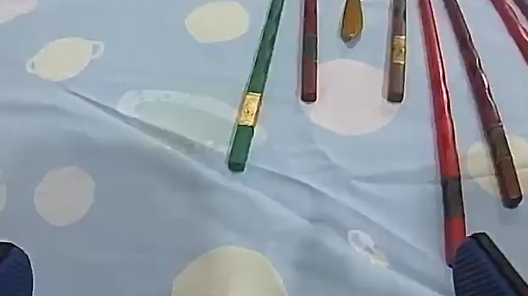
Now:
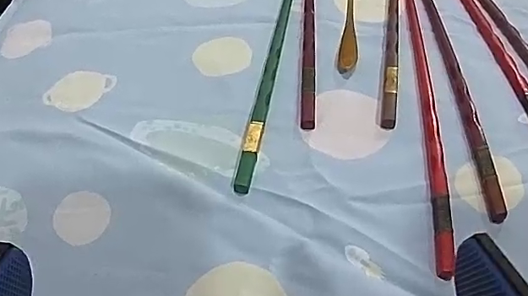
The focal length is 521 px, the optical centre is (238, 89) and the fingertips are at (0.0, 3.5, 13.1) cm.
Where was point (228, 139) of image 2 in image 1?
[223, 111]
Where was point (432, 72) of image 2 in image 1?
[442, 42]
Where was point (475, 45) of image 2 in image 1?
[487, 15]
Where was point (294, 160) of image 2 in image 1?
[294, 135]
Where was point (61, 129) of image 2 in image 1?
[45, 100]
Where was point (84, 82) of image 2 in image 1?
[71, 49]
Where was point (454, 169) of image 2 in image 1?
[466, 148]
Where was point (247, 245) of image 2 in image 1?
[241, 228]
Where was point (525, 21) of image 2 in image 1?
out of view
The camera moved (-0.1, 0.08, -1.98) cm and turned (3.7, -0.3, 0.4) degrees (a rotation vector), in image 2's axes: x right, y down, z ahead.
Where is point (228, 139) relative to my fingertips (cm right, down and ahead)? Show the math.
Same point in image 1: (223, 111)
Lens distortion: small
Without the rotation = (223, 111) rotated by (-3.7, 0.3, -0.4) degrees = (226, 145)
Parallax in y = 145 - 139 = 6 px, too small to triangulate
Estimated depth ≈ 26.6 cm
Right of the camera = (x - centre x) * depth / focal length = (228 - 238) * 26.6 / 521 = -0.5 cm
Down from the camera = (y - centre y) * depth / focal length = (139 - 89) * 26.6 / 521 = 2.6 cm
Offset = (right, down, depth) - fingertips = (-0.5, 2.6, 26.6) - (0.0, 3.5, 13.1) = (-0.5, -0.9, 13.5) cm
Would the fingertips close on that exact spot? no
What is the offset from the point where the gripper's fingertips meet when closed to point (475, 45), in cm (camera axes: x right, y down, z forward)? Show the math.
Same point in image 1: (487, 15)
Lens distortion: too large to triangulate
Estimated depth ≈ 29.5 cm
Right of the camera ≈ 14.5 cm
Down from the camera ≈ -2.7 cm
Offset = (right, down, depth) - fingertips = (14.5, -2.7, 29.5) - (0.0, 3.5, 13.1) = (14.5, -6.2, 16.4) cm
Would the fingertips close on that exact spot? no
